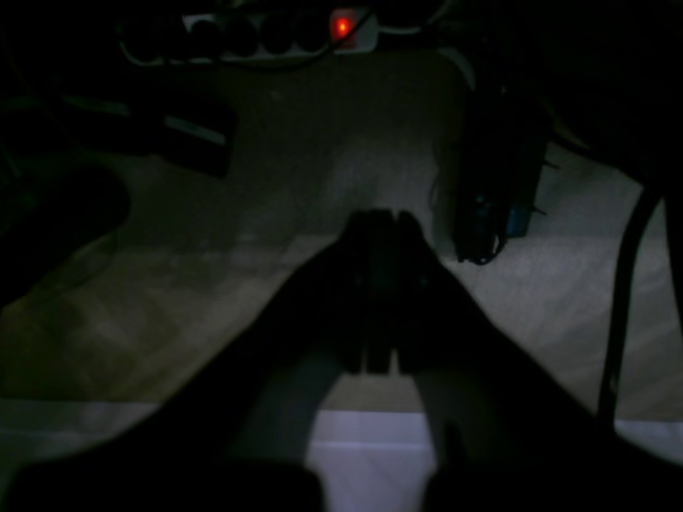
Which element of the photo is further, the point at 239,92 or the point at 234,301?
the point at 234,301

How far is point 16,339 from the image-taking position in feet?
3.369

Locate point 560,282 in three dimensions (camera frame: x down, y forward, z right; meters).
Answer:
(0.052, 0.726, 0.433)

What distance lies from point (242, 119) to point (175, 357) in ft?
2.155

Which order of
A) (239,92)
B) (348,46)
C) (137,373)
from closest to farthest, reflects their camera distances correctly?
1. (348,46)
2. (239,92)
3. (137,373)

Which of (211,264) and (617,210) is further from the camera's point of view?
(211,264)

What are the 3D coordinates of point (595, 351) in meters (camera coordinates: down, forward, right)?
(0.218, 0.829, 0.579)

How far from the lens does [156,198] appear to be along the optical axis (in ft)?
2.340

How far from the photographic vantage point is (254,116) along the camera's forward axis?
60.0cm

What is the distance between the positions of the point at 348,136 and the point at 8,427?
1177mm

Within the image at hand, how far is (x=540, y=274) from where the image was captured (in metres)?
0.721

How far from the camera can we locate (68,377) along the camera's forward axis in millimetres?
1106

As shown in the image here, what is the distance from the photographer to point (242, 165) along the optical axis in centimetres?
65.2

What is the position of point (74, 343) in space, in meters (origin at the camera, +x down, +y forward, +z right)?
(0.218, 1.007, -0.658)

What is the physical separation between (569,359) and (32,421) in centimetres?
138.0

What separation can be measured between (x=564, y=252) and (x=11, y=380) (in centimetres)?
146.0

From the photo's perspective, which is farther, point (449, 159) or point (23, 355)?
point (23, 355)

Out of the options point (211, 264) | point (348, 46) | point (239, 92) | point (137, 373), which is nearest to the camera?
point (348, 46)

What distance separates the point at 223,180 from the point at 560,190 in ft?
1.856

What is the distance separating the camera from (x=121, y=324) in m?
0.940

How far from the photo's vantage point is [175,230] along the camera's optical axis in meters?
0.752

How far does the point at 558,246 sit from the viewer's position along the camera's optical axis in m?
0.679

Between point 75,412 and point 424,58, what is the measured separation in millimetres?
1229
